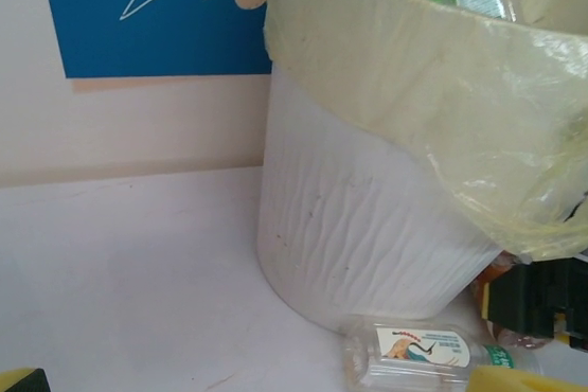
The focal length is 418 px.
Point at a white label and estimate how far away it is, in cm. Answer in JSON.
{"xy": [418, 353], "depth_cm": 33.4}
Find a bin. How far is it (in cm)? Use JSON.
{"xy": [365, 246], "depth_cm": 29.7}
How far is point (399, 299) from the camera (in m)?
0.341
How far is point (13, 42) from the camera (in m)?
0.389
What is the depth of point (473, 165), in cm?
21.4
